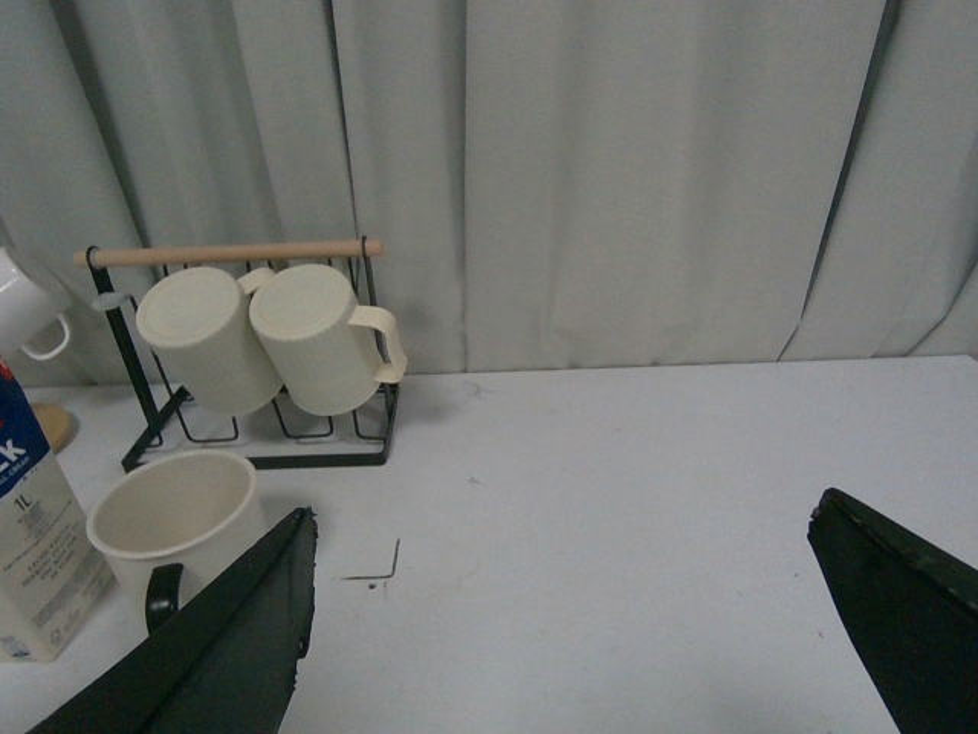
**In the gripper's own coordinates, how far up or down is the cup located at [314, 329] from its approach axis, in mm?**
114mm down.

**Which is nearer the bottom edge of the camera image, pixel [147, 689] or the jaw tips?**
Pixel [147, 689].

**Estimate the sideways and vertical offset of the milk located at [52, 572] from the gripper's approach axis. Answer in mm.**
272mm left, 216mm down.

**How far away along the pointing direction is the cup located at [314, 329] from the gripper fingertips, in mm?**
Roughly 303mm.

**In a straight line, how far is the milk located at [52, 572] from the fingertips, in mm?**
Roughly 390mm.

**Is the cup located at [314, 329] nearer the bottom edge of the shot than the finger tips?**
No.

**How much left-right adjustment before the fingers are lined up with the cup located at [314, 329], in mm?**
130mm left.

